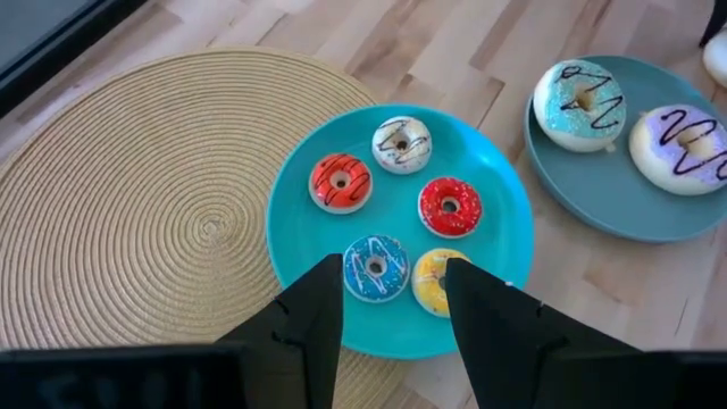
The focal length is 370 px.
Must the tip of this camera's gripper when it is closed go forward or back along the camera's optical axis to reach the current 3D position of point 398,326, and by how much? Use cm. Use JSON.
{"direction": "forward", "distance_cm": 14.9}

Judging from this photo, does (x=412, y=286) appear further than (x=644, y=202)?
No

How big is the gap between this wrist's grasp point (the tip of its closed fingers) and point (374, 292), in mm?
157

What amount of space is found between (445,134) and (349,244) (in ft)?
0.412

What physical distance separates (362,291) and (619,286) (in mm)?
208

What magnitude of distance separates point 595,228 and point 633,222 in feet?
0.102

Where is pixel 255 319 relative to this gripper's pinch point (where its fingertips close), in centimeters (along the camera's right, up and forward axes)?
(-3.0, -0.1, -4.3)

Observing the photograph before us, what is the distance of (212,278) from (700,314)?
1.250ft

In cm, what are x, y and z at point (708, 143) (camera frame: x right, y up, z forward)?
(28.9, 5.6, 30.9)

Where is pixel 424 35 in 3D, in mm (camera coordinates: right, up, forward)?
(60, 180, 379)

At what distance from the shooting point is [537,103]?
0.315m

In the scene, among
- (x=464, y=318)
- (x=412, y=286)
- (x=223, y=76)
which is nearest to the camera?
(x=464, y=318)

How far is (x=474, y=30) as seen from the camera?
385 mm

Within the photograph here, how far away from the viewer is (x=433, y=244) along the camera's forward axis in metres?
0.291

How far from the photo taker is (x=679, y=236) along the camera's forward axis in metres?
0.289

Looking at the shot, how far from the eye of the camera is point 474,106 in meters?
0.350

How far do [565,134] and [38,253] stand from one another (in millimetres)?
432

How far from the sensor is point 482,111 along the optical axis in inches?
13.69

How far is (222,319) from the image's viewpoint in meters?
0.269

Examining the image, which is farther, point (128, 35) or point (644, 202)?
point (128, 35)

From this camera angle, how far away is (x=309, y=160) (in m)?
0.297

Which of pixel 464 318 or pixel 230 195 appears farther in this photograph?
pixel 230 195

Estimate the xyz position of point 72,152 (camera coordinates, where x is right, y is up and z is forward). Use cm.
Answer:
(-25.3, 4.9, 31.3)

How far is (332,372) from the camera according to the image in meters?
0.085

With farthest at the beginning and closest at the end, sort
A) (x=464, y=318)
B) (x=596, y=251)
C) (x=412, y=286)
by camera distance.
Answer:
(x=596, y=251) → (x=412, y=286) → (x=464, y=318)

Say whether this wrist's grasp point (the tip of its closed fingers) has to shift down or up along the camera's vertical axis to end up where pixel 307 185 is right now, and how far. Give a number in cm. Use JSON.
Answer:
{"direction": "up", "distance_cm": 3.8}

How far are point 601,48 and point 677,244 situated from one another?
0.701 feet
